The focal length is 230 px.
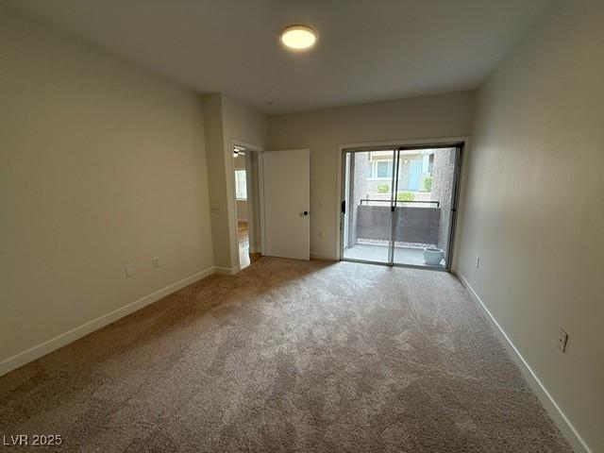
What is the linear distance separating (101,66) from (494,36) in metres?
3.40

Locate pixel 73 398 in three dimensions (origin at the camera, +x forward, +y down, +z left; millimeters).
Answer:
(1447, 1071, 1423)

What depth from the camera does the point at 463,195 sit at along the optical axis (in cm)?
329

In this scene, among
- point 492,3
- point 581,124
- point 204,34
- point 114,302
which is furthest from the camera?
point 114,302

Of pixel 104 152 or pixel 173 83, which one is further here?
pixel 173 83

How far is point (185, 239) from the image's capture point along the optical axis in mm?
3049

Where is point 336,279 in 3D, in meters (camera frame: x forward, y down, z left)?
(3.29, 0.75, -0.49)

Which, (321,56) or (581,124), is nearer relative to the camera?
(581,124)

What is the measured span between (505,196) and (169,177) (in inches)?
137

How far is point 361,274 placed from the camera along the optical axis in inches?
138

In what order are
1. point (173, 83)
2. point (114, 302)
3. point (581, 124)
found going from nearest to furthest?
point (581, 124) → point (114, 302) → point (173, 83)

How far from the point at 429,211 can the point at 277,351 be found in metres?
3.87

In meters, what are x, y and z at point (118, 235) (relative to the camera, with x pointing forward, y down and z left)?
(2.29, 0.09, 1.80)

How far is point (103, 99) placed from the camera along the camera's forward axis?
6.92 ft

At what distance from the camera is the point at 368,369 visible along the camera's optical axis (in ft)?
5.49

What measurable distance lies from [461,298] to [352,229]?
8.68 ft

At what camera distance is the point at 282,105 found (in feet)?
11.8

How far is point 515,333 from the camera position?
178cm

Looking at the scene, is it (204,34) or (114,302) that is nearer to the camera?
(204,34)

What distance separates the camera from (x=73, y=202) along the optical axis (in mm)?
1942

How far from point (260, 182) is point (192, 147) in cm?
136

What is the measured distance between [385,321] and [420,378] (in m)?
0.70

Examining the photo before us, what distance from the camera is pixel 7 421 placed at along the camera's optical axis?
1.30 meters
